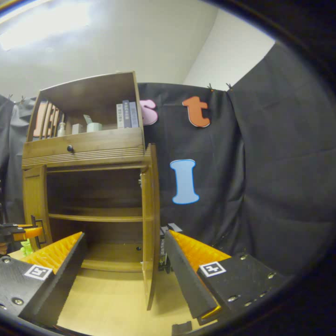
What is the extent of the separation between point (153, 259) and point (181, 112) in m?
1.054

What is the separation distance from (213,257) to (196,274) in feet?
0.096

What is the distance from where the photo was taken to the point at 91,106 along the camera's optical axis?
0.880 meters

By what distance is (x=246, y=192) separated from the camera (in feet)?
3.117

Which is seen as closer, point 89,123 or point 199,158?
point 89,123

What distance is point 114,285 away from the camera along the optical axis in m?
0.421

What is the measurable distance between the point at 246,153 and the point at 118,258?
1.111 m

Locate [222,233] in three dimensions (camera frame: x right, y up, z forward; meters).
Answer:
(0.413, -0.498, 0.908)

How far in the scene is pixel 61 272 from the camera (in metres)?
0.053

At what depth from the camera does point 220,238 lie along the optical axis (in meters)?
0.902

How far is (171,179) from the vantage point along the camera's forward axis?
936mm

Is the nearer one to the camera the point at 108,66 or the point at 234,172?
the point at 234,172

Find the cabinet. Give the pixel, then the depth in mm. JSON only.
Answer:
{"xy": [86, 145], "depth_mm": 501}

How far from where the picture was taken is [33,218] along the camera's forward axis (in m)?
0.249

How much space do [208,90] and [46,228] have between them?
1482 millimetres

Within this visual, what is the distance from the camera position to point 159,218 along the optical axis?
24.4 centimetres

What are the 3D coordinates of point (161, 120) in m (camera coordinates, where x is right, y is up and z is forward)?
(-0.029, 0.384, 1.023)

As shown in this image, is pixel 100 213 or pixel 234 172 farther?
pixel 234 172
